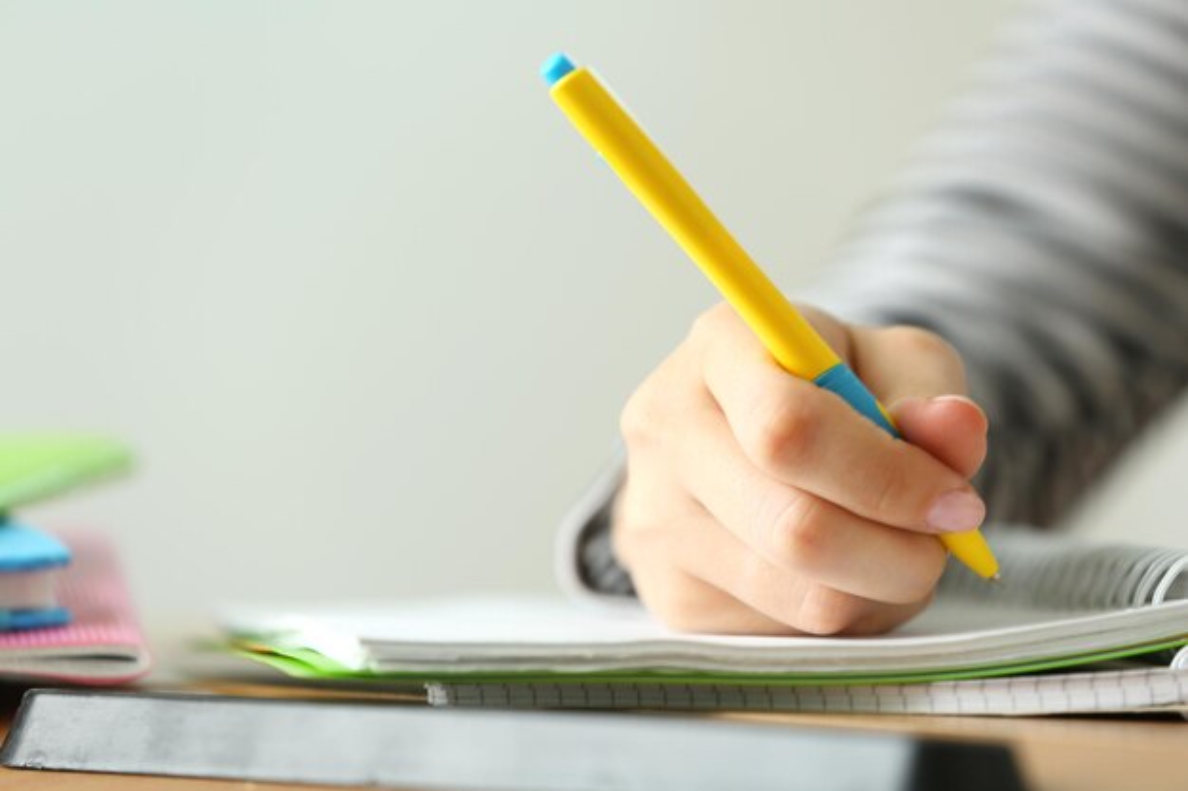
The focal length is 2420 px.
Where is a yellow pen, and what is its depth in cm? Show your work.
Location: (723, 258)
Opposite edges: (549, 61), (997, 577)
Size in the image = sqrt((997 - 549)**2 + (577 - 61)**2) = 683 px
Actual size ~ 13.8 cm
Depth = focal length * actual size / size in the image = 2420 * 13.8 / 683 = 48.9 cm
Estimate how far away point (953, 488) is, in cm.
51.4
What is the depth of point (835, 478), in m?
0.510
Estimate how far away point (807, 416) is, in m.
0.507
